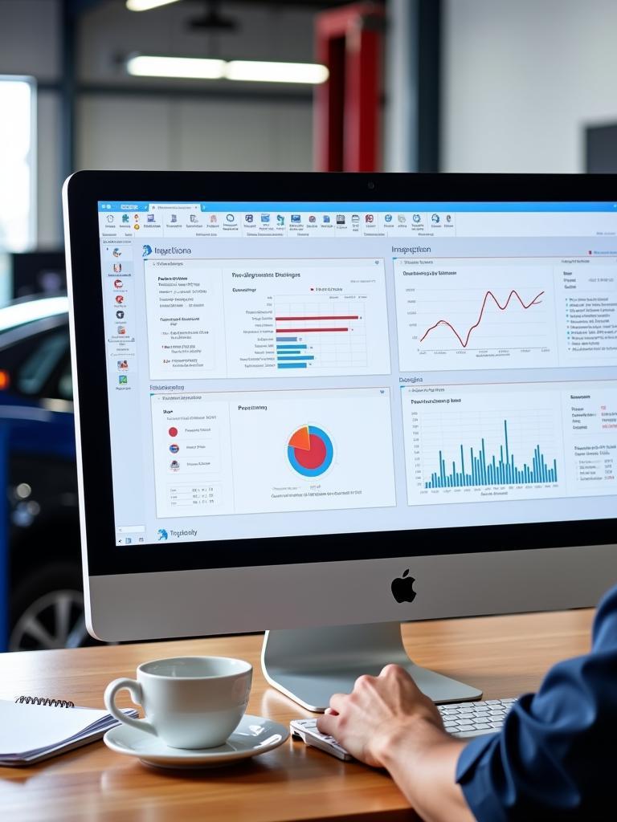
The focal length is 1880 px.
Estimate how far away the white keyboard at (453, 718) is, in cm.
168.7
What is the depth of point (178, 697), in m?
1.588
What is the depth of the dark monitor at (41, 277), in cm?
763.3
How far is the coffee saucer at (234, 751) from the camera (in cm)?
160.3
